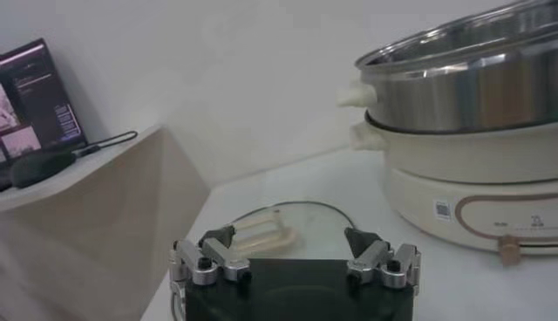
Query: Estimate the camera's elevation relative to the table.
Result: 27.7 cm
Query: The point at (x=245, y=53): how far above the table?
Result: 27.7 cm
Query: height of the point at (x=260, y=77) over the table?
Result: 21.8 cm
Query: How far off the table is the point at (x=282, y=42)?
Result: 27.2 cm
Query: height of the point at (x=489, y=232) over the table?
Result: 3.9 cm
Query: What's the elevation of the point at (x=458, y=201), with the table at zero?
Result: 7.1 cm
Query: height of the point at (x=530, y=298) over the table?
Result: 0.0 cm
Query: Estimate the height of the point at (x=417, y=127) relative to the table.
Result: 15.1 cm
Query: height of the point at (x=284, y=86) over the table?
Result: 18.2 cm
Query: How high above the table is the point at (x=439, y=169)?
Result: 10.5 cm
